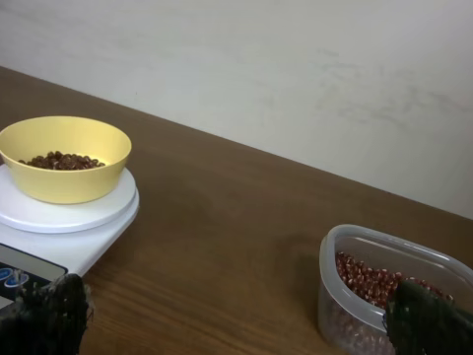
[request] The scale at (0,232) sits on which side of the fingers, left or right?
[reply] left
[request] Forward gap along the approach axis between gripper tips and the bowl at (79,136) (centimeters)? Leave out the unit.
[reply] 28.4
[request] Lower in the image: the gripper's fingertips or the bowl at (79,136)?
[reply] The gripper's fingertips.
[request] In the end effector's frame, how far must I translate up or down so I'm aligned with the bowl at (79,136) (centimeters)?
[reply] down by 4.0
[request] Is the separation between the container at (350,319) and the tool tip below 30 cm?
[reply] Yes.
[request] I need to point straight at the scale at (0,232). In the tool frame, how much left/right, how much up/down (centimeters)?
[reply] left by 21.4, then down by 9.0
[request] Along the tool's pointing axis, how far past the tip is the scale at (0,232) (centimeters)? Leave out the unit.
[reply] 16.1
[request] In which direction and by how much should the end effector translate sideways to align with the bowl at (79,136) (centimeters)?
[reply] left by 19.1
